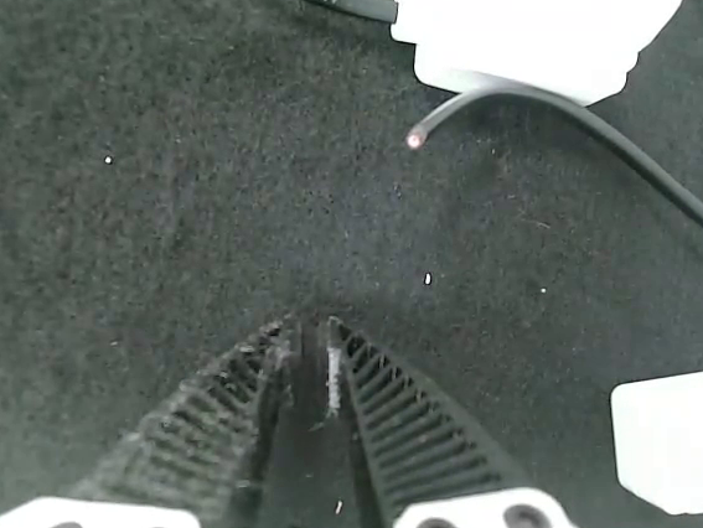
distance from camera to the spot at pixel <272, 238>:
15.1 cm.
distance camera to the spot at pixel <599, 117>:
17.7 cm.
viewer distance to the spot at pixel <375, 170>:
15.8 cm.
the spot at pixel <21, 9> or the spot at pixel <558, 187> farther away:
The spot at pixel <558, 187>.
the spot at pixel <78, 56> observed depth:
14.3 cm.
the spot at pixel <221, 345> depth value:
14.7 cm.
